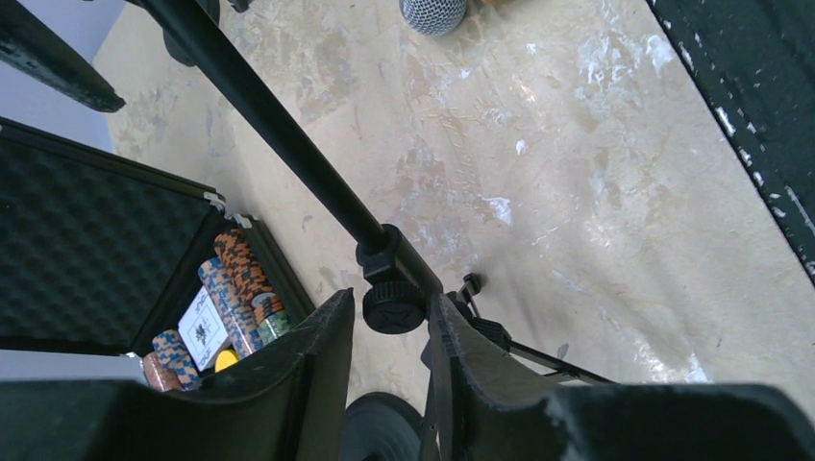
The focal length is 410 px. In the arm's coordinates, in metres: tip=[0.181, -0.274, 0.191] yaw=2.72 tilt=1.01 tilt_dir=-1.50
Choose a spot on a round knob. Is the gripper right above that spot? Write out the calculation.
Round knob: pixel (394, 307)
Spot straight below the gripper: (391, 301)
Error right in the picture ≈ 0.008 m
Error up in the picture ≈ -0.001 m
Picture right, in the arm's axes = (cos(yaw), sin(yaw)) = (cos(2.72), sin(2.72)) = (-0.912, 0.409)
Picture up, in the arm's axes = (-sin(yaw), cos(yaw)) = (-0.409, -0.912)
Move = error right × picture right + error up × picture up = 0.008 × (-0.912, 0.409) + (-0.001) × (-0.409, -0.912) = (-0.007, 0.004) m
Target = tip + move = (0.181, -0.274) + (-0.007, 0.004) = (0.174, -0.270) m
Distance to move = √((-0.007)² + 0.004²) = 0.008 m
Lined up (within 0.02 m)? 0.008 < 0.02, so yes
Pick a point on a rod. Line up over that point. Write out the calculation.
Rod: pixel (288, 144)
Spot straight below the gripper: (391, 301)
Error right in the picture ≈ -0.006 m
Error up in the picture ≈ 0.050 m
Picture right, in the arm's axes = (cos(yaw), sin(yaw)) = (cos(2.72), sin(2.72)) = (-0.912, 0.409)
Picture up, in the arm's axes = (-sin(yaw), cos(yaw)) = (-0.409, -0.912)
Move = error right × picture right + error up × picture up = -0.006 × (-0.912, 0.409) + 0.050 × (-0.409, -0.912) = (-0.015, -0.048) m
Target = tip + move = (0.181, -0.274) + (-0.015, -0.048) = (0.166, -0.322) m
Distance to move = √((-0.015)² + (-0.048)²) = 0.050 m
Lined up to begin with (within 0.02 m)? 0.050 ≥ 0.02, so no
